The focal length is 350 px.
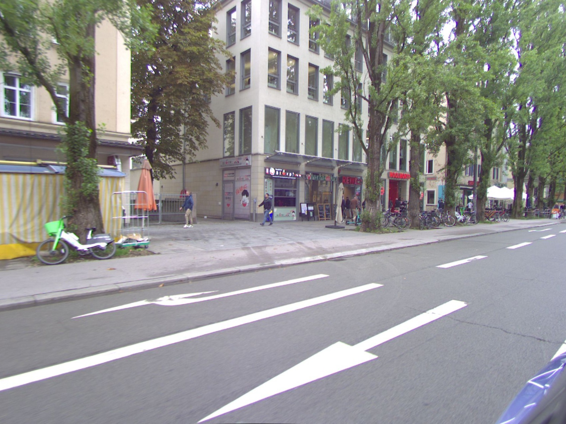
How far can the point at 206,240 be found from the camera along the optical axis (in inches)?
478

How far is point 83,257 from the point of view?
27.6 feet

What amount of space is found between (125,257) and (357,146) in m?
24.8

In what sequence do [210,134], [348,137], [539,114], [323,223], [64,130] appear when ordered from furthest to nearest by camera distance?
[539,114]
[348,137]
[210,134]
[323,223]
[64,130]

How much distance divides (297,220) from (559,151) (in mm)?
36550

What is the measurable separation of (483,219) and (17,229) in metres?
31.5

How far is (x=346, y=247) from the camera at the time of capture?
12.0 meters

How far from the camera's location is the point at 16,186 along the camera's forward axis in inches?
322

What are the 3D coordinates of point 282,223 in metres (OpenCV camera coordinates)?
(-0.05, 0.67, 20.60)

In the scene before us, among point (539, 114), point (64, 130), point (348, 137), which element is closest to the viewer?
point (64, 130)

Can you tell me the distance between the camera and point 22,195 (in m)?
8.24

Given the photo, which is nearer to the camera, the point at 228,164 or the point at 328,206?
the point at 228,164

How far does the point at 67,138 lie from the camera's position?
8288 millimetres

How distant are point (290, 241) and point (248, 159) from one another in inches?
424

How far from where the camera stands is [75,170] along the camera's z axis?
335 inches

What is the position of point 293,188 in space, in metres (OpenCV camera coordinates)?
(0.68, -1.54, 24.20)

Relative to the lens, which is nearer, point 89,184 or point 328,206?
point 89,184

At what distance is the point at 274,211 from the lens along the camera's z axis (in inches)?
907

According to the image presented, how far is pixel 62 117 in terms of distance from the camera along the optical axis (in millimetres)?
8242

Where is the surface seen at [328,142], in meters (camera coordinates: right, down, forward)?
(3.67, -5.36, 28.64)

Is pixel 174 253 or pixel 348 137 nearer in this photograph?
pixel 174 253

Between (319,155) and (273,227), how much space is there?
7764 mm

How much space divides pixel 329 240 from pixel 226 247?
448 centimetres
